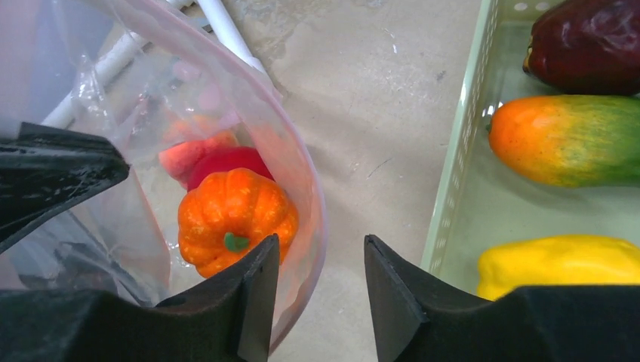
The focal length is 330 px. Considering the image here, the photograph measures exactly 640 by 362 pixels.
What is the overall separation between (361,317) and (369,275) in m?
0.18

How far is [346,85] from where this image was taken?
32.8 centimetres

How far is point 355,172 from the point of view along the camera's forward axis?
1.028 ft

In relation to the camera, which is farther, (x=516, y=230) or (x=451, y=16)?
(x=451, y=16)

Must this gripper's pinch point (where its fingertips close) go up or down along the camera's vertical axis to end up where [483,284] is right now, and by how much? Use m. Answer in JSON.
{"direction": "down", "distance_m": 0.041}

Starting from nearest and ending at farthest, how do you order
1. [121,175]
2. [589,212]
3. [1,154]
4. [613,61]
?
[1,154], [121,175], [613,61], [589,212]

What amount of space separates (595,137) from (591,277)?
8.4cm

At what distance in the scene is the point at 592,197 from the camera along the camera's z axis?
0.786 feet

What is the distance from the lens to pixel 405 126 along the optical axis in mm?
301

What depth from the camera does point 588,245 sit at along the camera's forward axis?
0.608 ft

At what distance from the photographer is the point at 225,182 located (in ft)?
0.69

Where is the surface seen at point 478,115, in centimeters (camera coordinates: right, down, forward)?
(12.7, -5.9, 27.2)

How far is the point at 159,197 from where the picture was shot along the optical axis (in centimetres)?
40.6

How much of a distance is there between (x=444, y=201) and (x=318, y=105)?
0.599 ft

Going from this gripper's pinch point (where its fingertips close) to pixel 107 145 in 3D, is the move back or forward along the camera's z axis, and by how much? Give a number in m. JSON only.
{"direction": "back", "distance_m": 0.037}

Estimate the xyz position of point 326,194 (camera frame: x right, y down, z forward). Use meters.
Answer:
(0.000, 0.009, 0.322)

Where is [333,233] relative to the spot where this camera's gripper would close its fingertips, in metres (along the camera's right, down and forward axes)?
(0.009, 0.020, 0.166)

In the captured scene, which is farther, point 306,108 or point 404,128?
point 306,108

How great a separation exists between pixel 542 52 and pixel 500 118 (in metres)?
0.05

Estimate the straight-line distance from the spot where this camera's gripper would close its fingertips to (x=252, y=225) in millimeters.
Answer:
73

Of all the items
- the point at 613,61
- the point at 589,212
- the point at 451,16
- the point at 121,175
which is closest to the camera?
the point at 121,175

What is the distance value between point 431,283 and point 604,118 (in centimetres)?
18.9

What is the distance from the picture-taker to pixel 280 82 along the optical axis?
35.8cm

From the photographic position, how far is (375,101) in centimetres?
31.5

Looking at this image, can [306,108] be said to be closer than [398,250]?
No

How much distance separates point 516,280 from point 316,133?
0.708 feet

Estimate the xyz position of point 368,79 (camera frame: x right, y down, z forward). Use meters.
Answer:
(0.042, -0.104, 0.320)
